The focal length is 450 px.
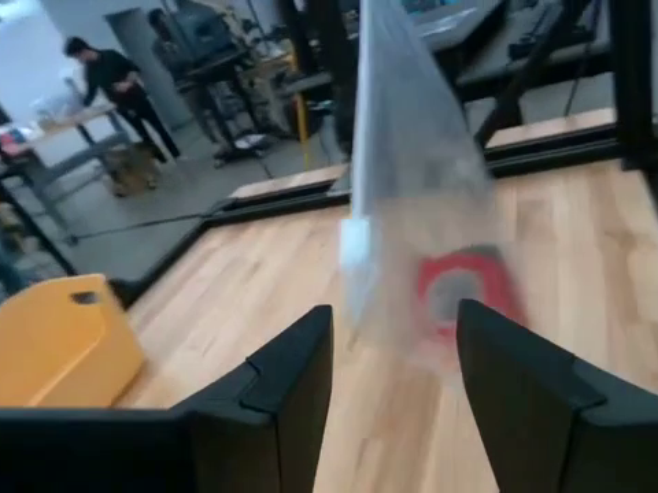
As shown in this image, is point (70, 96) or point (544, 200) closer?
point (544, 200)

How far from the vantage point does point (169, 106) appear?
4.999m

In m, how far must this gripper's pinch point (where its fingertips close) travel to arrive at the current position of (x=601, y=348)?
0.311

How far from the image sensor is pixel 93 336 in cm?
61.4

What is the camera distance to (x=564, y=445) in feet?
0.201

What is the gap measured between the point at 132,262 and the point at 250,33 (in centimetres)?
217.3

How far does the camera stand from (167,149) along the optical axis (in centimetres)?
494.7

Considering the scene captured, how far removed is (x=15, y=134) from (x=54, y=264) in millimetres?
1385

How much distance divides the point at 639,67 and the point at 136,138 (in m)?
4.995

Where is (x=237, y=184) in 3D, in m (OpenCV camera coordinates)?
(-0.806, -0.555, 4.016)

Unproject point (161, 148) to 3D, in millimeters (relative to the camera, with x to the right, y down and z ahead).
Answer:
(-1817, -1065, 4933)

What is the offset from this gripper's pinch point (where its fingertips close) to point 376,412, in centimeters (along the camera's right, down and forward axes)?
(2.4, 12.1, 26.4)

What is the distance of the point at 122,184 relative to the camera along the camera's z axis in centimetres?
482.5

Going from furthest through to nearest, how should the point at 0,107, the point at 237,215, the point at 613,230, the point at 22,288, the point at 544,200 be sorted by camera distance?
the point at 0,107, the point at 22,288, the point at 237,215, the point at 544,200, the point at 613,230

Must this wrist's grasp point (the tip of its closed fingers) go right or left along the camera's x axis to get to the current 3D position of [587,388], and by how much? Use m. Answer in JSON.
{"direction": "right", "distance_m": 0.021}

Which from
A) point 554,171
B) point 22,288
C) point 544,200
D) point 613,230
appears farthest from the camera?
point 22,288

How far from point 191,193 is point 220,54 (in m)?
1.310

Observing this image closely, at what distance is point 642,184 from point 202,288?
61.3 cm

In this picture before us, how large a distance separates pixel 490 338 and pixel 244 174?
4.237 m

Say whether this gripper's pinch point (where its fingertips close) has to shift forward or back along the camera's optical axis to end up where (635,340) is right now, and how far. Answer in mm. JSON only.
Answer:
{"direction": "forward", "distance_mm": 224}

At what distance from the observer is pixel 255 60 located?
394.7 cm

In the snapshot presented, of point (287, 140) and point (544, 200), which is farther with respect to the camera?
point (287, 140)

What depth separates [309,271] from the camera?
615mm

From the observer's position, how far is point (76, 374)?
0.478 metres

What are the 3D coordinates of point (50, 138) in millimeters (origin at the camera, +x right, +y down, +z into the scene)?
(-2601, -1006, 4284)

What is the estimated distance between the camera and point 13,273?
3.068 metres

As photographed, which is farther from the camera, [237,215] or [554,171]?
[237,215]
